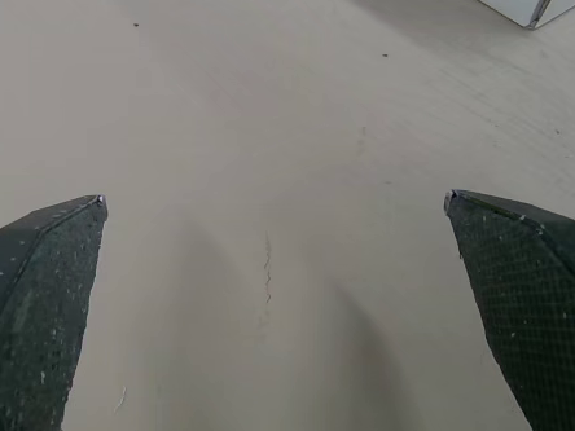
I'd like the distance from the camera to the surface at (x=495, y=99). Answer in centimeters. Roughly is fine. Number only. 17
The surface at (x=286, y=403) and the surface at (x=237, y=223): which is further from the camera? surface at (x=237, y=223)
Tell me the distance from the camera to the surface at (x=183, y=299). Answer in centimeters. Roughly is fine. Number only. 13
